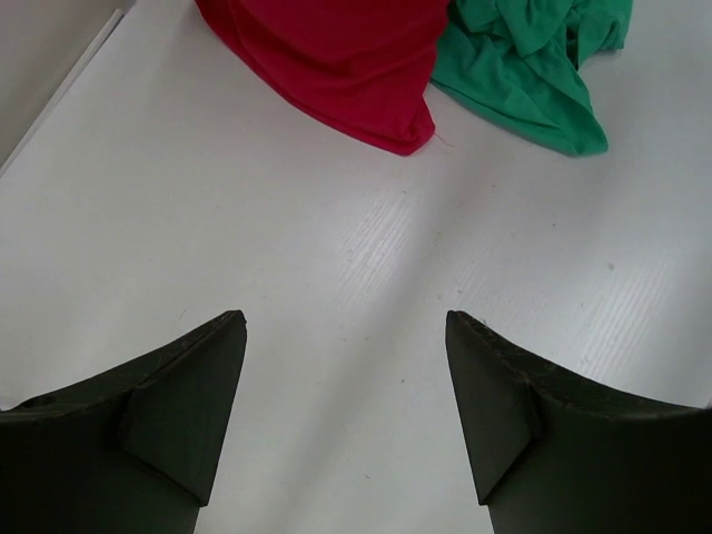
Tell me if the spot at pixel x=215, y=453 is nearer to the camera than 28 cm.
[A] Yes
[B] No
A

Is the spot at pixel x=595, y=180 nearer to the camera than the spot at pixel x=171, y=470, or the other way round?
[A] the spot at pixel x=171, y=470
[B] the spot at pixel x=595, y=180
A

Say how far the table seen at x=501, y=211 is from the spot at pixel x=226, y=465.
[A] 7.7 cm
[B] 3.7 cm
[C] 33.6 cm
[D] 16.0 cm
C

